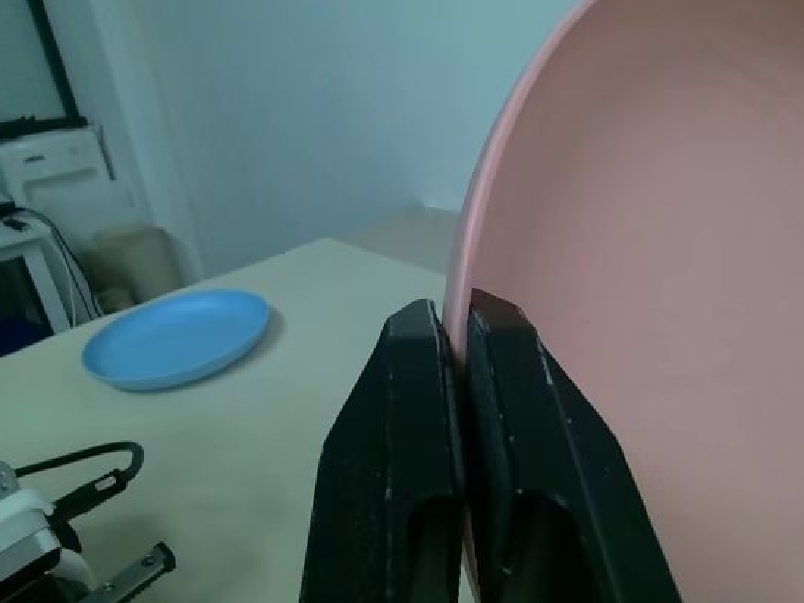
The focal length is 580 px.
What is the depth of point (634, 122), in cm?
13.0
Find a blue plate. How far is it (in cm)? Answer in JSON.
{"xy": [123, 357], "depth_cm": 63.2}
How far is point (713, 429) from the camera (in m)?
0.14
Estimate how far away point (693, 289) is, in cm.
13.8
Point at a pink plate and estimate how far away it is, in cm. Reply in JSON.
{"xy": [668, 204], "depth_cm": 13.7}
